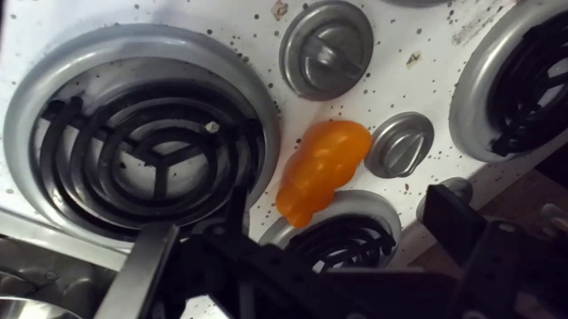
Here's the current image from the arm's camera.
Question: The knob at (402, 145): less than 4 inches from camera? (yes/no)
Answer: no

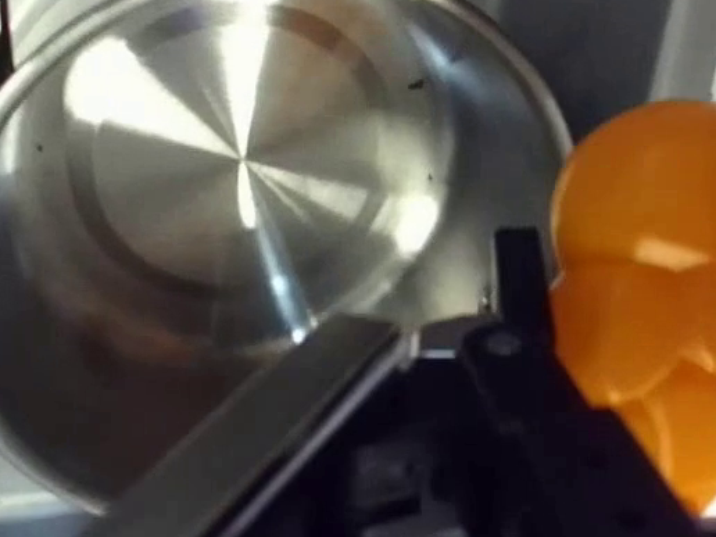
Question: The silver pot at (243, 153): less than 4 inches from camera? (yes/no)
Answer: no

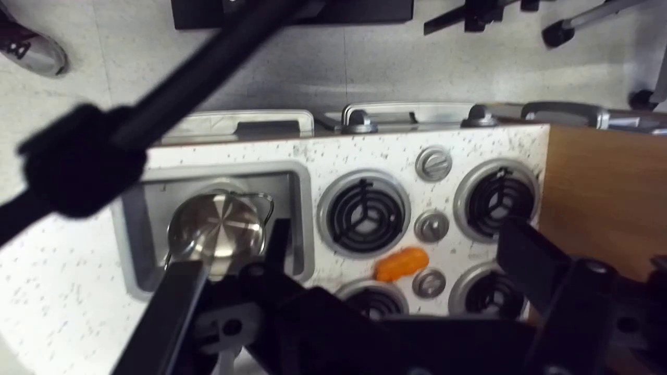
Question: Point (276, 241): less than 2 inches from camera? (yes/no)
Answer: no

